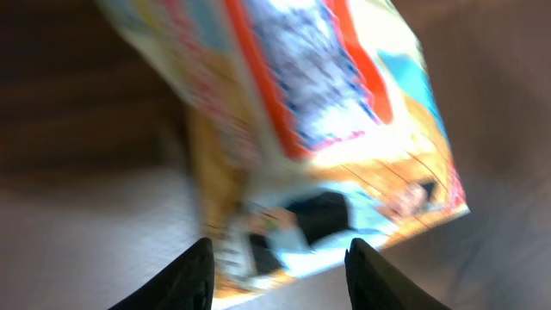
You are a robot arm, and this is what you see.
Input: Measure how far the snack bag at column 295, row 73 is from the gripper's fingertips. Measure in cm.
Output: 6.1
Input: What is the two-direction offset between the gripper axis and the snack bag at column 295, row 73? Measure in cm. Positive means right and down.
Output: 0.7, -5.6
